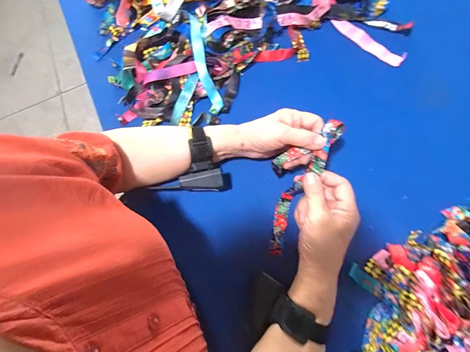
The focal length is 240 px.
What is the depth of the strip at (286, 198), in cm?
37.9
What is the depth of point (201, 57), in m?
0.438
